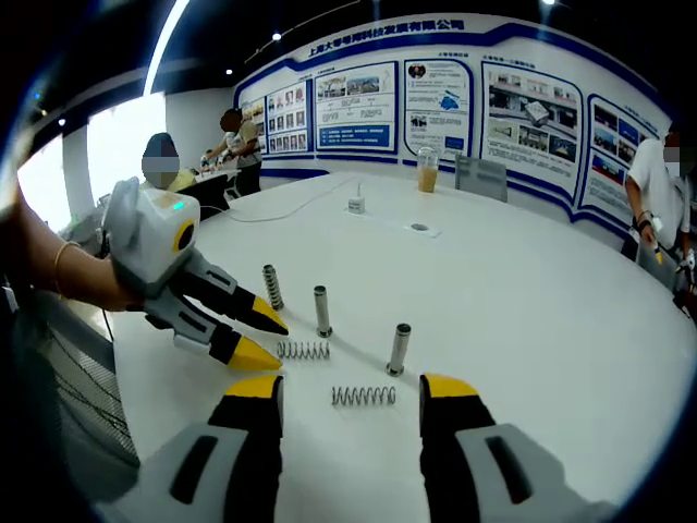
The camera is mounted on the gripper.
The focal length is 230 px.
Give me the range from the camera to pixel (x=155, y=264). A rough figure will do.
Answer:
4 inches.
Who's closer to the camera, pixel (x=380, y=349) or pixel (x=452, y=312)?
Answer:
Pixel (x=380, y=349).
What depth does the camera see pixel (x=405, y=80) at? A rough figure will do.
Answer:
64 inches.
quick q: pixel (x=209, y=409) under 3 inches from the cam? Reply YES or NO.
Answer:
NO.
What depth does the camera see pixel (x=172, y=348) at? A rough figure will do.
Answer:
8 inches.
the depth at pixel (x=456, y=303)? A rough figure will do.
Answer:
11 inches.
